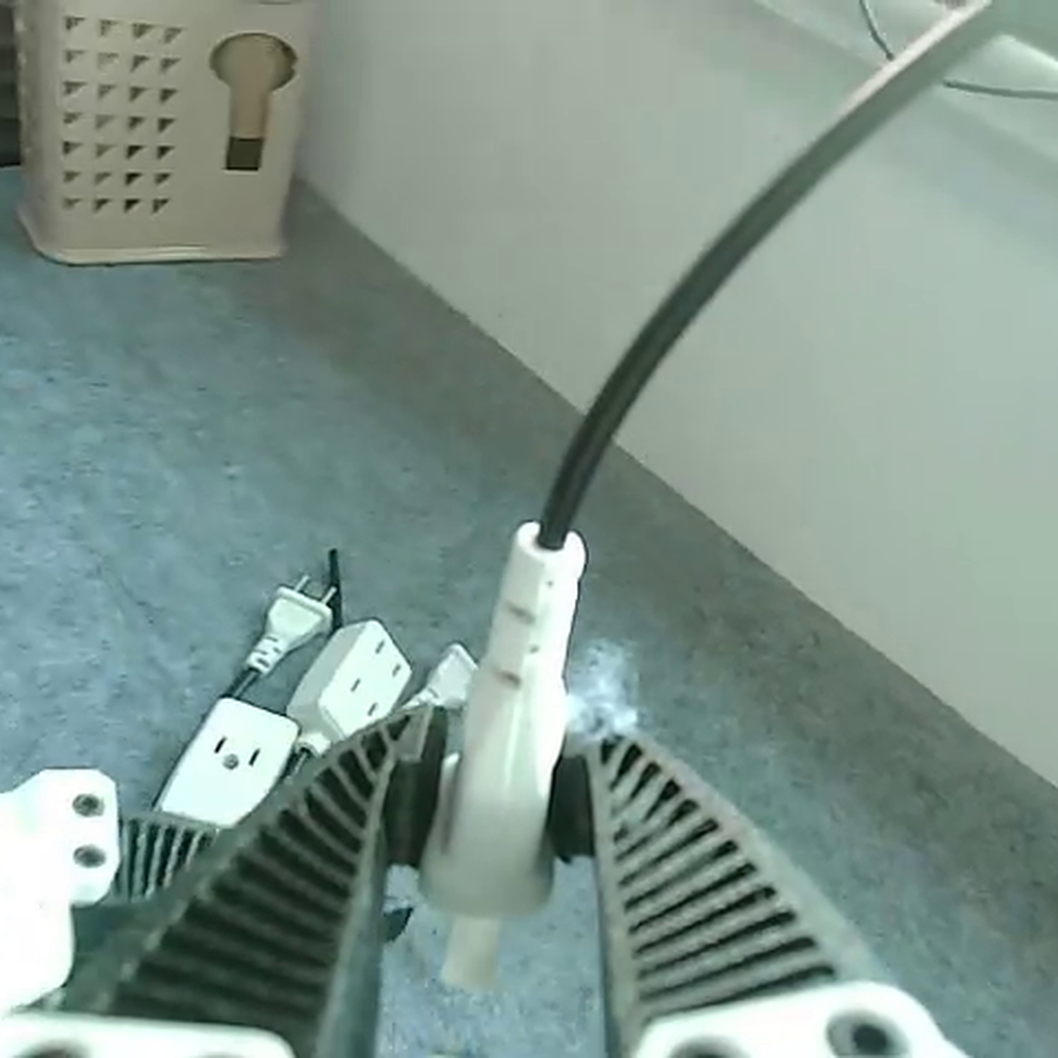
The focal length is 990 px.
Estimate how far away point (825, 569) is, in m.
0.52
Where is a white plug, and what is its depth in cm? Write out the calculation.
Location: (353, 684)
Opposite edges: (297, 719), (395, 649)
Size in pixels = sqrt((395 - 297)^2 + (719 - 649)^2) = 120 px
Physical size ≈ 4.5 cm
Distance from the camera = focal length * physical size / size in pixels = 990 * 4.5 / 120 = 37.1 cm
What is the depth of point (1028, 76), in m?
0.37
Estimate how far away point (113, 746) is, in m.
0.33
